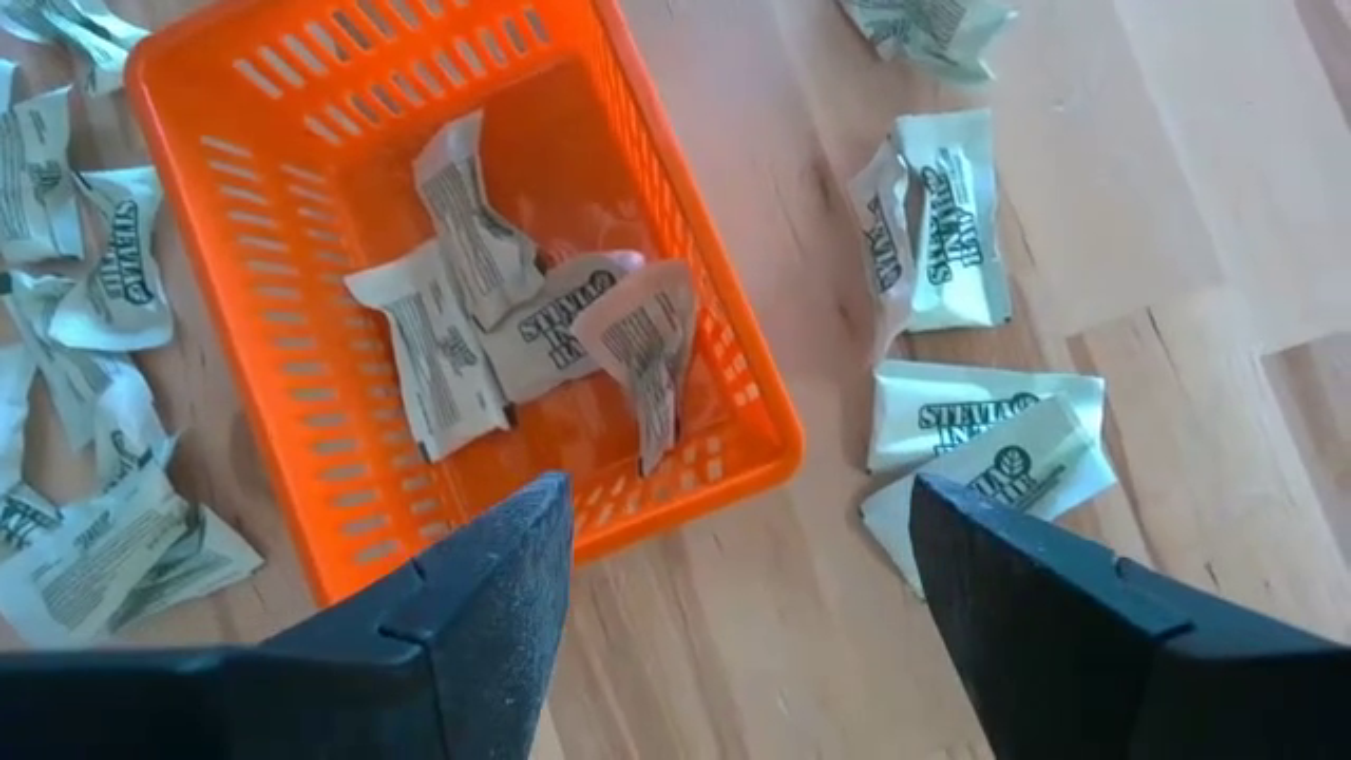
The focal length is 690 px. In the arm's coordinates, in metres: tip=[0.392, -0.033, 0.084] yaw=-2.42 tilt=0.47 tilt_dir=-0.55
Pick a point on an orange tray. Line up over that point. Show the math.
Orange tray: at (298, 93)
Where the gripper would land: (759, 486)
Gap right in the image ≈ -0.124 m
Gap up in the image ≈ 0.103 m
Image right, in the arm's axes = (cos(yaw), sin(yaw)) = (cos(-2.42), sin(-2.42)) = (-0.751, -0.661)
Image up, in the arm's axes = (-sin(yaw), cos(yaw)) = (0.661, -0.751)
Move = gap right × image right + gap up × image up = -0.124 × (-0.751, -0.661) + 0.103 × (0.661, -0.751) = (0.161, 0.005) m
Target = tip + move = (0.392, -0.033) + (0.161, 0.005) = (0.553, -0.028) m
Length of the move = √(0.161² + 0.005²) = 0.161 m
Lined up before moving (within 0.02 m)? 0.161 ≥ 0.02, so no
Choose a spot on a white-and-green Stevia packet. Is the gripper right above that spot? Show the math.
White-and-green Stevia packet: at (944, 140)
Where the gripper would land: (759, 486)
Gap right in the image ≈ 0.051 m
Gap up in the image ≈ 0.095 m
Image right, in the arm's axes = (cos(yaw), sin(yaw)) = (cos(-2.42), sin(-2.42)) = (-0.751, -0.661)
Image up, in the arm's axes = (-sin(yaw), cos(yaw)) = (0.661, -0.751)
Move = gap right × image right + gap up × image up = 0.051 × (-0.751, -0.661) + 0.095 × (0.661, -0.751) = (0.024, -0.105) m
Target = tip + move = (0.392, -0.033) + (0.024, -0.105) = (0.416, -0.138) m
Length of the move = √(0.024² + (-0.105)²) = 0.108 m
Lined up (within 0.02 m)? 0.108 ≥ 0.02, so no
